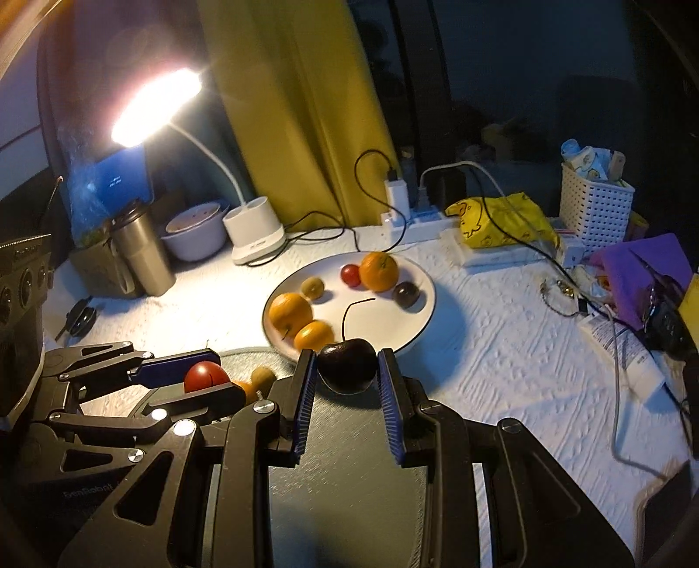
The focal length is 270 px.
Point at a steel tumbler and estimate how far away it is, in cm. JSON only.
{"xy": [142, 258], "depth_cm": 35.6}
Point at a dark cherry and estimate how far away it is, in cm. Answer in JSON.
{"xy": [347, 365], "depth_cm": 11.3}
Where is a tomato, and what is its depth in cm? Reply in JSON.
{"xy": [203, 376], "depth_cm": 12.6}
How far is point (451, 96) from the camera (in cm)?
34.1
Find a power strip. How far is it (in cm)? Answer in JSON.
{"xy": [420, 223], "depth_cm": 37.9}
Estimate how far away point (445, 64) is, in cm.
30.4
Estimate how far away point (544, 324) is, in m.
0.22
